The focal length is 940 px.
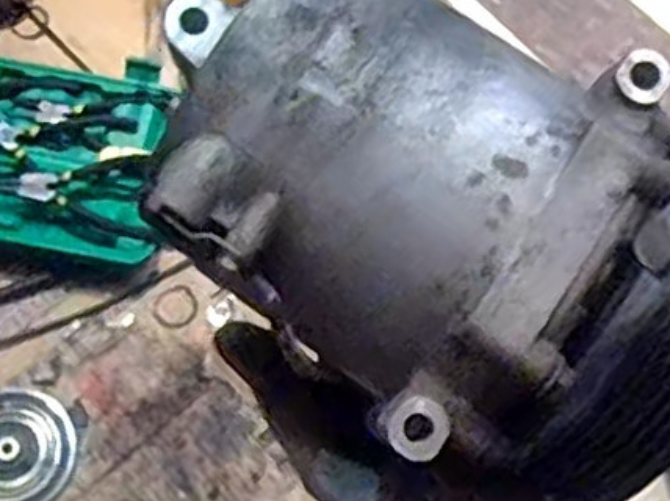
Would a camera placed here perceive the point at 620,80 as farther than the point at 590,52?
No

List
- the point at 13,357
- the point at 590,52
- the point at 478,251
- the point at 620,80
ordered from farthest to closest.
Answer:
the point at 590,52 → the point at 13,357 → the point at 620,80 → the point at 478,251

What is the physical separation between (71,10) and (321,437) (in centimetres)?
79.1

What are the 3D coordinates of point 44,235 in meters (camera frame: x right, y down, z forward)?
(-0.270, -0.014, 0.856)

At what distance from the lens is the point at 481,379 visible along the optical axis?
0.932 ft

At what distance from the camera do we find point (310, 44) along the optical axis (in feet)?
0.888

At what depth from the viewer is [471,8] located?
43.36 inches

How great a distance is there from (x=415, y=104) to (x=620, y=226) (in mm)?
67

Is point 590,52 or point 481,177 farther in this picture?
point 590,52

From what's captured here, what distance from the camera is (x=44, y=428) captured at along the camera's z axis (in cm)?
79.8

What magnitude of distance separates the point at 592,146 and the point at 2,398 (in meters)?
0.665

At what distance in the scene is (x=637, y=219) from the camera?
10.70 inches

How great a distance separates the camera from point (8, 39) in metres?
0.980

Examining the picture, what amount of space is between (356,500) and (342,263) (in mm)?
102

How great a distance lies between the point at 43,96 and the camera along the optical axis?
937mm

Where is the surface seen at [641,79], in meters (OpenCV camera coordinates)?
(0.095, -0.053, 0.294)

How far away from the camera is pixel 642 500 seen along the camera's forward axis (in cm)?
82.3

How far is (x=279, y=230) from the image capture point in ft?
0.908

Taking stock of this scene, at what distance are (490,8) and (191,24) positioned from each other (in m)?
0.875

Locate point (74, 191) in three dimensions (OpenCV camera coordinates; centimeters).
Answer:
(-24.5, -5.5, 86.6)

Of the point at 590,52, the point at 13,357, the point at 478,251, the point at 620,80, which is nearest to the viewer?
the point at 478,251

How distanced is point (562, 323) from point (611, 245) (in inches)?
1.02

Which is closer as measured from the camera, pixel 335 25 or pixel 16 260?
pixel 335 25
